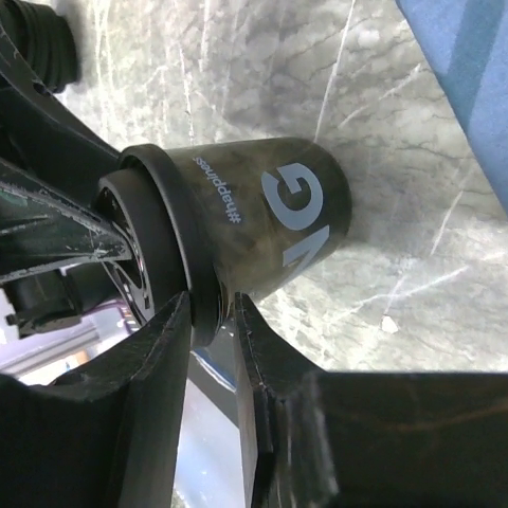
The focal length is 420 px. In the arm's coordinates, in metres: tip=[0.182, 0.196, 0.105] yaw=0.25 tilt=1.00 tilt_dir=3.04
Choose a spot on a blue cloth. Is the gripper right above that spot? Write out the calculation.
Blue cloth: at (489, 50)
Where the gripper would land: (215, 301)
Error right in the picture: about 0.030 m
Error up in the picture: about 0.080 m
Picture right, in the arm's axes = (cos(yaw), sin(yaw)) = (cos(0.25), sin(0.25)) = (0.969, 0.247)
Picture up, in the arm's axes = (-sin(yaw), cos(yaw)) = (-0.247, 0.969)
Move = error right * picture right + error up * picture up = 0.030 * (0.969, 0.247) + 0.080 * (-0.247, 0.969) = (0.009, 0.085) m
Goal = tip + move = (0.182, 0.196) + (0.009, 0.085) = (0.191, 0.281) m
Length of the move = sqrt(0.009^2 + 0.085^2) = 0.085 m
Lined up (within 0.02 m)? 0.085 >= 0.02, so no
